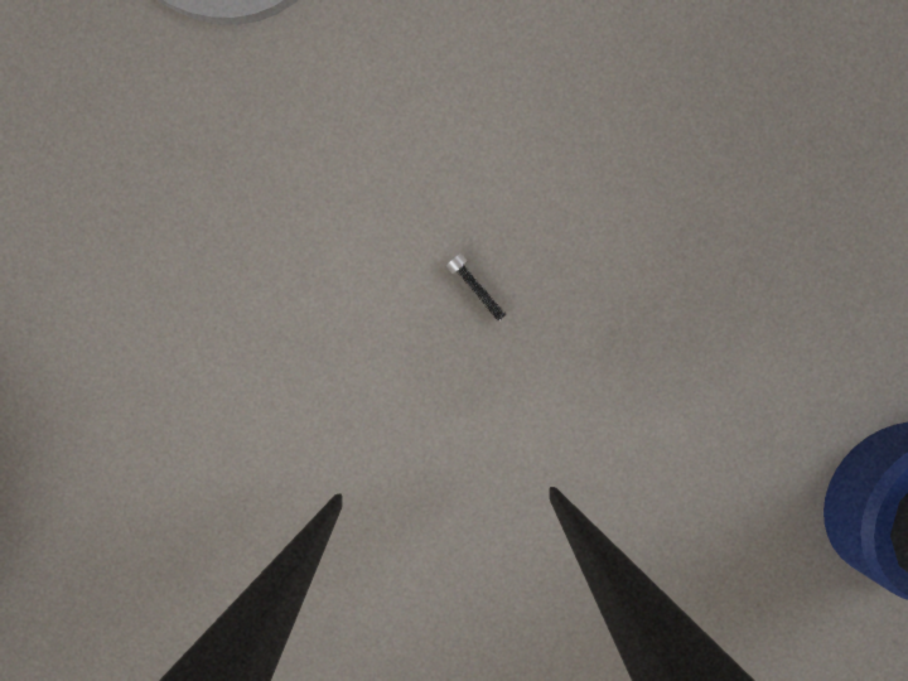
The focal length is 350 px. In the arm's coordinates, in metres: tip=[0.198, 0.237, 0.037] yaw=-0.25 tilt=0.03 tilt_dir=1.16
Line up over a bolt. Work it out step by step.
Bolt: at (476, 285)
Spot straight below the gripper: (445, 450)
Gap right in the picture ≈ 0.016 m
Gap up in the picture ≈ 0.082 m
Picture right, in the arm's axes = (cos(yaw), sin(yaw)) = (cos(-0.25), sin(-0.25)) = (0.969, -0.247)
Picture up, in the arm's axes = (-sin(yaw), cos(yaw)) = (0.247, 0.969)
Move = gap right × picture right + gap up × picture up = 0.016 × (0.969, -0.247) + 0.082 × (0.247, 0.969) = (0.036, 0.076) m
New position = tip + move = (0.198, 0.237) + (0.036, 0.076) = (0.234, 0.313) m
Length of the move = √(0.036² + 0.076²) = 0.084 m
Already lined up (within 0.02 m)? 0.084 ≥ 0.02, so no
